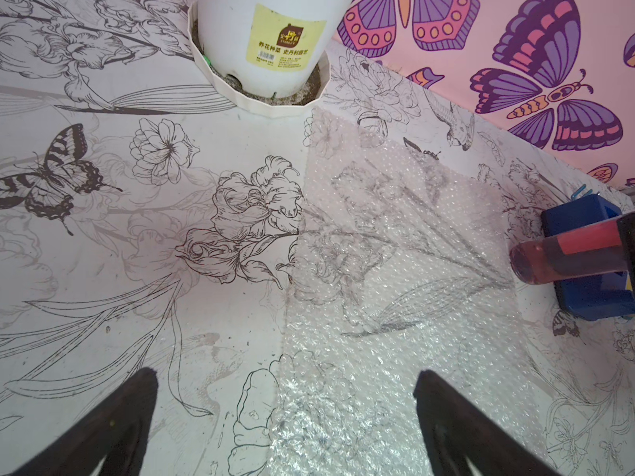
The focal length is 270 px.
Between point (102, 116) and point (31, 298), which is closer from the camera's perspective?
point (31, 298)

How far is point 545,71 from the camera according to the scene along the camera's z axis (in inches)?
17.91

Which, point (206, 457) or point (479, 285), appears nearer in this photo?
point (206, 457)

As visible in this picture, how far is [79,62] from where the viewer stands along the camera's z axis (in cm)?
21.4

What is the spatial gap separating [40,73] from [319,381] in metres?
0.335

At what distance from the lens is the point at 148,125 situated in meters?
0.226

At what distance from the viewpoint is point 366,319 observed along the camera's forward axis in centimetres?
26.5

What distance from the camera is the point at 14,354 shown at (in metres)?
0.146

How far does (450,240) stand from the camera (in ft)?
1.169

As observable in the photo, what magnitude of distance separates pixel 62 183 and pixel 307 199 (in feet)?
0.668

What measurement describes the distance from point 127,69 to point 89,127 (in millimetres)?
70

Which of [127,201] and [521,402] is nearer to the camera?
[127,201]

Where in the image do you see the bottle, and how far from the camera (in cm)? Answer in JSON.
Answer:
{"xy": [563, 255], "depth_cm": 36.1}

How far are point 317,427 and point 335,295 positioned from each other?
0.328 ft

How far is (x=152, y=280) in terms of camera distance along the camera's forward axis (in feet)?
0.629

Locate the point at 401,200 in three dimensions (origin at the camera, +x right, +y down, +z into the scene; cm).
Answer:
(10.1, -4.3, 33.9)

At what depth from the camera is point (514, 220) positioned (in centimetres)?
43.7

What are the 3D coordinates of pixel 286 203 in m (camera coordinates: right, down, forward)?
(-0.032, -0.033, 0.265)
